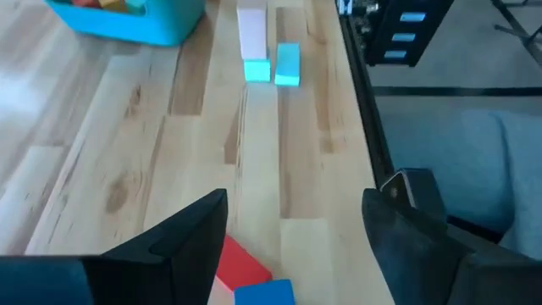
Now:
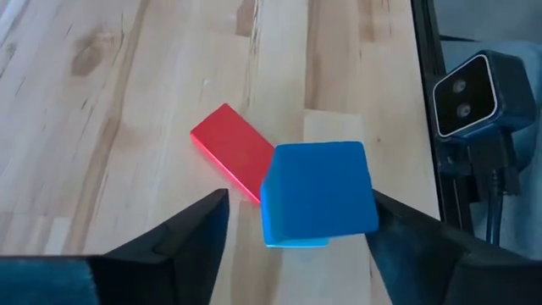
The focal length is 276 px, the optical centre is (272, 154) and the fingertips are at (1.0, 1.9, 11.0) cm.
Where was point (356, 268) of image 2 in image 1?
out of view
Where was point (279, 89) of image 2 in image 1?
[259, 204]
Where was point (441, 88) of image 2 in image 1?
[385, 190]
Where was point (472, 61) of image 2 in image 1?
[397, 175]
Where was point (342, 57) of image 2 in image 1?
[308, 169]
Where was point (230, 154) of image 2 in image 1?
[222, 269]
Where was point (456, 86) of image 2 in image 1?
[392, 192]
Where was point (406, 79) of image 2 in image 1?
[361, 181]
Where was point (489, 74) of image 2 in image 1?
[406, 188]
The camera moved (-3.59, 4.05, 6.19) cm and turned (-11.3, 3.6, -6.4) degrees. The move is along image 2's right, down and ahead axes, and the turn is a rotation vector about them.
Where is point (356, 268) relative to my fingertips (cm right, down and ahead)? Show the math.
Match in image 1: out of view, so can't triangulate
Depth ~ 16.6 cm
Right of the camera = (x - centre x) * depth / focal length = (356 - 272) * 16.6 / 276 = 5.1 cm
Down from the camera = (y - centre y) * depth / focal length = (268 - 154) * 16.6 / 276 = 6.9 cm
From the fingertips = (right, down, depth) - fingertips = (5.1, 6.9, 16.6) - (1.0, 1.9, 11.0) = (4.1, 5.0, 5.6) cm
Would the fingertips close on that exact spot? no
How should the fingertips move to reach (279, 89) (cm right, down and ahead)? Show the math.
Match in image 1: (259, 204)
Lens distortion: small
Corrected for the turn = (259, 204) rotated by (11.3, -3.6, 6.4) degrees = (239, 147)
Parallax in y = 147 - 89 = 58 px
Pixels from centre = 147 - 154 = -7 px
Depth = (focal length * move down - pixels from centre * move ahead) / parallax = (276 * 4.05 - (-7) * 6.19) / 58 = (1117.8 - (-43.33)) / 58 = 1161.13 / 58 = 20.0 cm
Right of the camera = (x - centre x) * depth / focal length = (279 - 272) * 20.0 / 276 = 0.5 cm
Down from the camera = (y - centre y) * depth / focal length = (89 - 154) * 20.0 / 276 = -4.7 cm
From the fingertips = (right, down, depth) - fingertips = (0.5, -4.7, 20.0) - (1.0, 1.9, 11.0) = (-0.5, -6.6, 9.0) cm
Would the fingertips close on that exact spot? no
